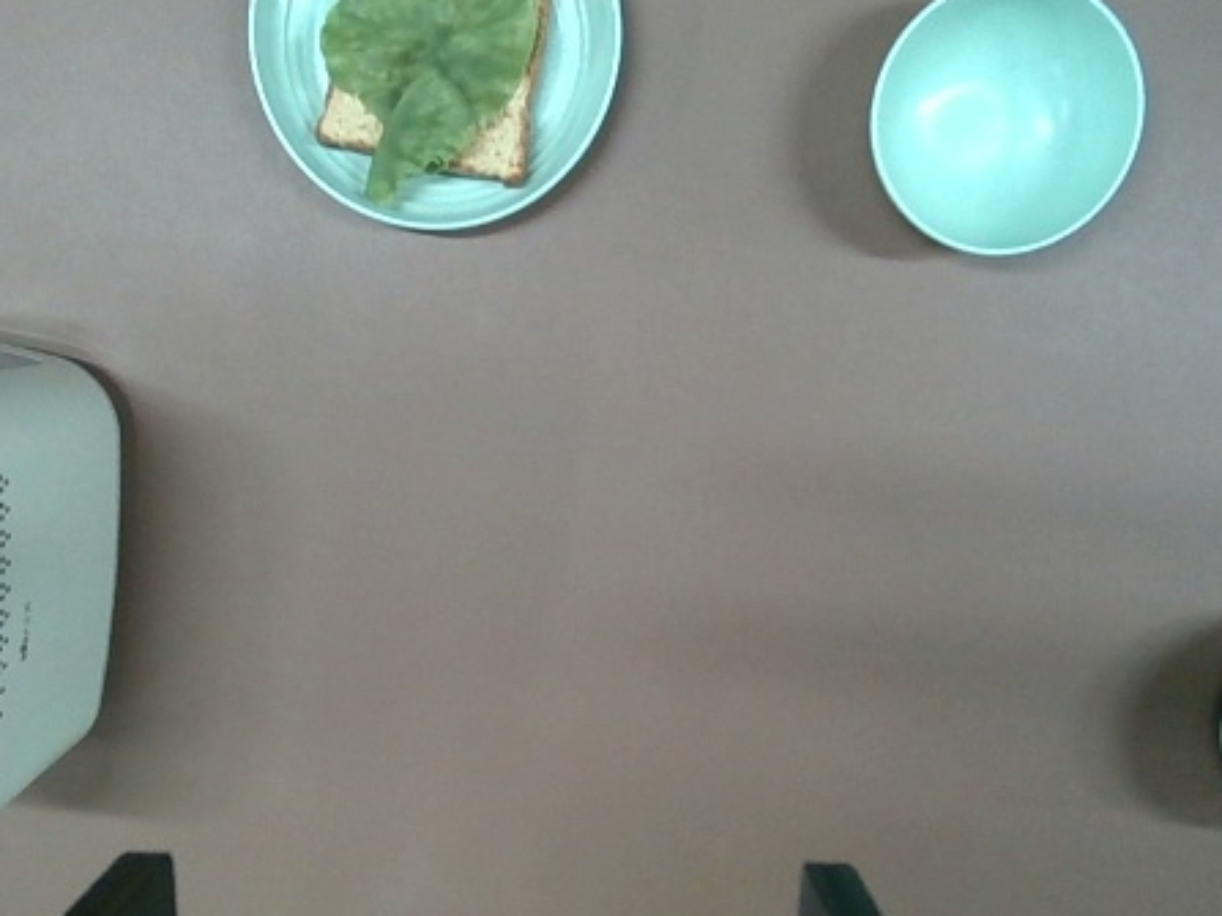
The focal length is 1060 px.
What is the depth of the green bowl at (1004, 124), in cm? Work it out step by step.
Physical span ≈ 13.3 cm
Edge pixels: (914, 20), (1100, 206)
Apparent span = √((1100 − 914)² + (206 − 20)²) = 263 px
Depth = focal length × physical span / apparent span = 1060 × 13.3 / 263 = 53.6 cm
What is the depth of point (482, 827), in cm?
67.8
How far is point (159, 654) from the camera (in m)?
0.665
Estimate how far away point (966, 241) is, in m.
0.545
